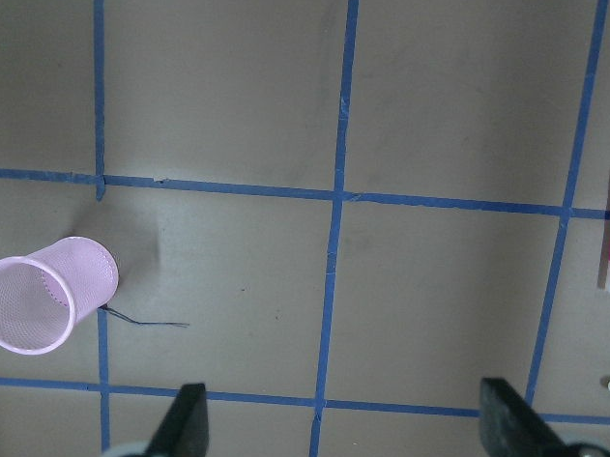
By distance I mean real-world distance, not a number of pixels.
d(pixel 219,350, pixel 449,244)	0.28 metres
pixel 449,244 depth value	0.47 metres
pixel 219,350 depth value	0.50 metres
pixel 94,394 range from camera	0.52 metres
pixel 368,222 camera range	0.47 metres
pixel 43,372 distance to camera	0.51 metres
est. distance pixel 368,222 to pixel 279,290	0.12 metres
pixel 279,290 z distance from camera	0.49 metres
